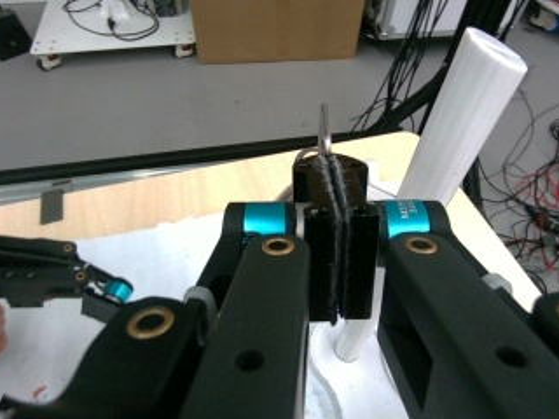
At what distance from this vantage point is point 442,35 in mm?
1825

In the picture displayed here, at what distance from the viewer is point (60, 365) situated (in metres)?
0.29

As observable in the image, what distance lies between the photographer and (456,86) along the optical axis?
108 millimetres

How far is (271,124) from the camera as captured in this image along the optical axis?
1.54 m

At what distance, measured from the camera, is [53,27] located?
1.80 meters

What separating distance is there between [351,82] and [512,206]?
0.87 meters

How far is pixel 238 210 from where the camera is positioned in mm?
97

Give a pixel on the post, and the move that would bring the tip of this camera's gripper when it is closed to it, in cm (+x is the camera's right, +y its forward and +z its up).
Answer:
(460,112), offset (4.0, -0.1, 3.5)

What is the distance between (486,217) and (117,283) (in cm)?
128.2

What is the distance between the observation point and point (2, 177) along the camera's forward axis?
1309 mm

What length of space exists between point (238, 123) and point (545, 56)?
5.657 feet

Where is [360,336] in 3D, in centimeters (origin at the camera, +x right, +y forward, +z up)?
(5.3, 24.4, -8.2)

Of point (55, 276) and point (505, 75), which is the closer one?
point (505, 75)

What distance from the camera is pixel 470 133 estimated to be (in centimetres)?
11.3

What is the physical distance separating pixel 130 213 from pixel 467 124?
14.28 inches

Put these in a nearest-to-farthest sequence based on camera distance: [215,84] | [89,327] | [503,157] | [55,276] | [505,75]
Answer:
[505,75] < [55,276] < [89,327] < [503,157] < [215,84]

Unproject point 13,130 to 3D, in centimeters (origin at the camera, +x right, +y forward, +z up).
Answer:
(-101.3, 148.4, 30.3)

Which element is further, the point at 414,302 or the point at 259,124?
the point at 259,124
